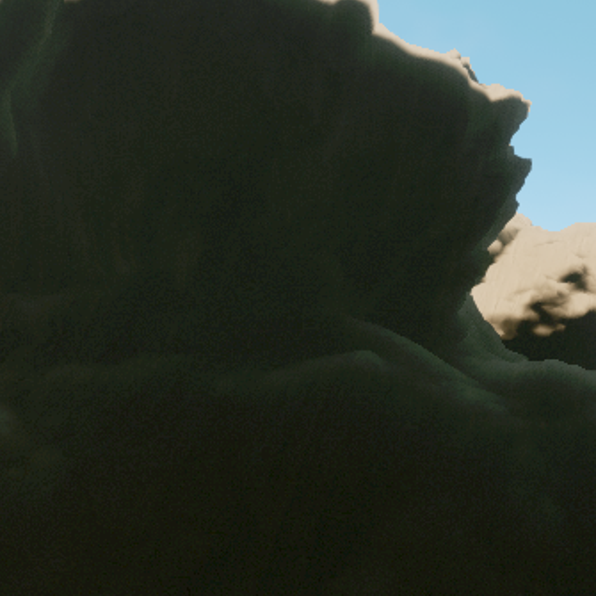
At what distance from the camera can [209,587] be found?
22.1 m

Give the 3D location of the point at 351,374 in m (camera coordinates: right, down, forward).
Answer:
(2.52, 3.65, 26.47)

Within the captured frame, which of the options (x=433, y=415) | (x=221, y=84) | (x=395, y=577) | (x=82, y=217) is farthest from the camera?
(x=82, y=217)

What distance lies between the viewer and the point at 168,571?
21658 millimetres

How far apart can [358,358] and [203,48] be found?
53.2ft

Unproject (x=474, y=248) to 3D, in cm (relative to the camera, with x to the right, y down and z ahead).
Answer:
(1102, -301, 3579)

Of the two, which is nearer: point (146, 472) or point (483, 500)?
point (483, 500)

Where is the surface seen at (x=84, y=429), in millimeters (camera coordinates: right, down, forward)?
(-9351, 5831, 24688)

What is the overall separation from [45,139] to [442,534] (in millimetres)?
25389

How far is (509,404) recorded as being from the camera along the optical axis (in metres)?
26.9

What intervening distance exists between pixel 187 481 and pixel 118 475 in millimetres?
2896

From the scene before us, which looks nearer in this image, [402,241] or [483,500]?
[483,500]

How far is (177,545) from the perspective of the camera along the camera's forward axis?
22354 millimetres

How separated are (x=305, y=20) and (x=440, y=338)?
63.5 ft

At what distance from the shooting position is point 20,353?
28.4 m

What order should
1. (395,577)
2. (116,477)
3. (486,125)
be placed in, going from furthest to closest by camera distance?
(486,125), (116,477), (395,577)

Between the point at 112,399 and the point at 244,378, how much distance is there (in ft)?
20.3

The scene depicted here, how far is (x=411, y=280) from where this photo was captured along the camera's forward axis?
34.8 m

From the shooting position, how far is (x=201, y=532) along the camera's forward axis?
23067 millimetres

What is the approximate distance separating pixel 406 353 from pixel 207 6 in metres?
19.3

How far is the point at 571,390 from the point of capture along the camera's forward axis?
26578mm

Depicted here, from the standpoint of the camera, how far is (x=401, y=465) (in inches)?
944
